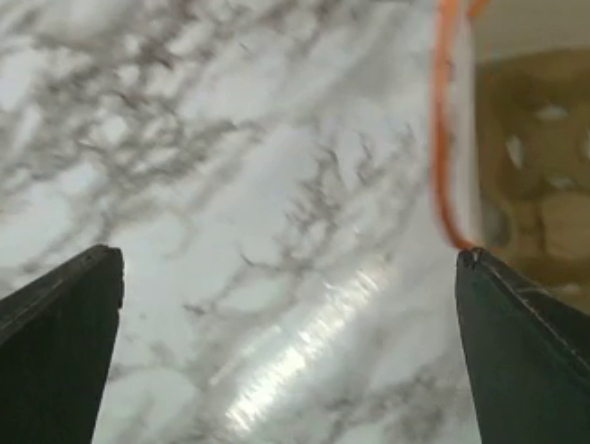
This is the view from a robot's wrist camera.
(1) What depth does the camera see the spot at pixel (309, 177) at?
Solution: Approx. 49.4 centimetres.
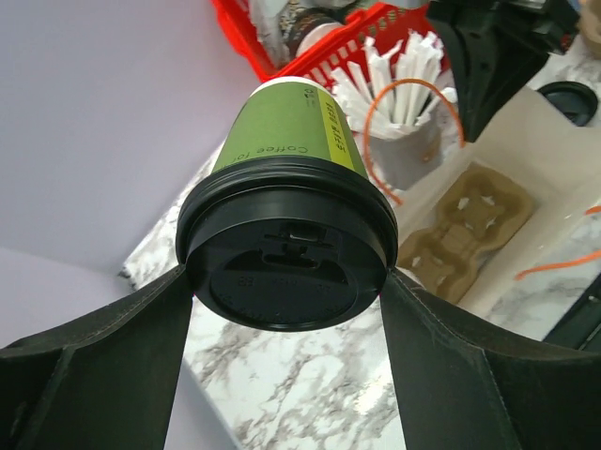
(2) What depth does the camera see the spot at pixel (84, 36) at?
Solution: Approx. 56.9 centimetres.
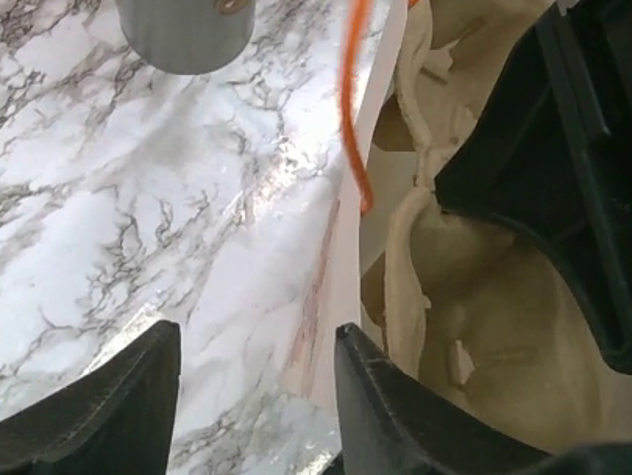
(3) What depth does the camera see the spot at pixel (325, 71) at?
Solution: Approx. 49.3 centimetres.
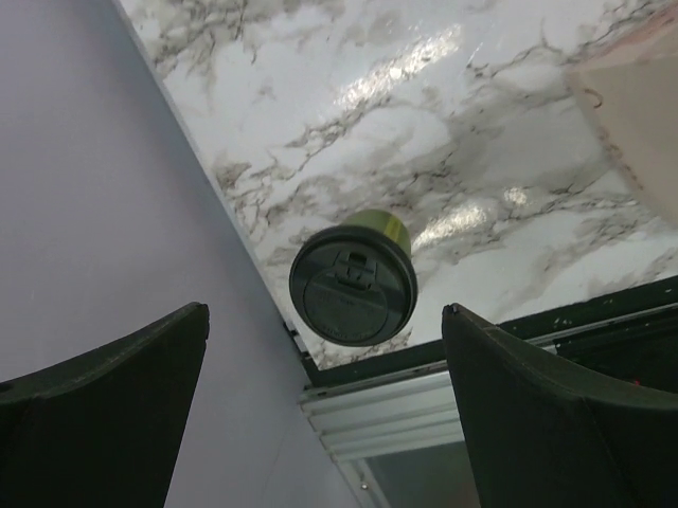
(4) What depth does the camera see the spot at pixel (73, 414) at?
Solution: Approx. 7.5 centimetres.
